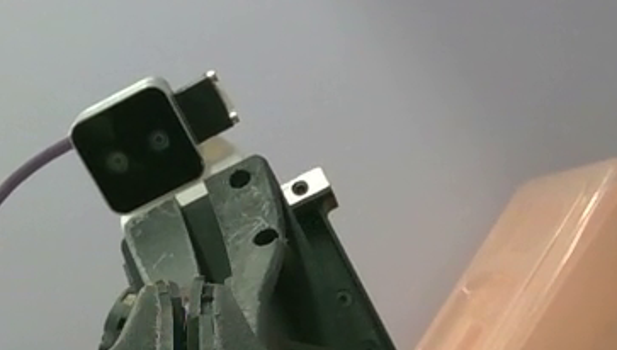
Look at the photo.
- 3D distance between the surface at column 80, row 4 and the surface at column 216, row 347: 73 cm
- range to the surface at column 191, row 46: 77 cm
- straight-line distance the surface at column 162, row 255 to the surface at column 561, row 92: 66 cm
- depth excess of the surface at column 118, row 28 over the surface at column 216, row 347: 66 cm
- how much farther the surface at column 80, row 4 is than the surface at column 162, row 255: 52 cm
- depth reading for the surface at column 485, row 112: 80 cm
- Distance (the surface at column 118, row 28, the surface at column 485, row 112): 39 cm
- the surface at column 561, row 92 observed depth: 81 cm
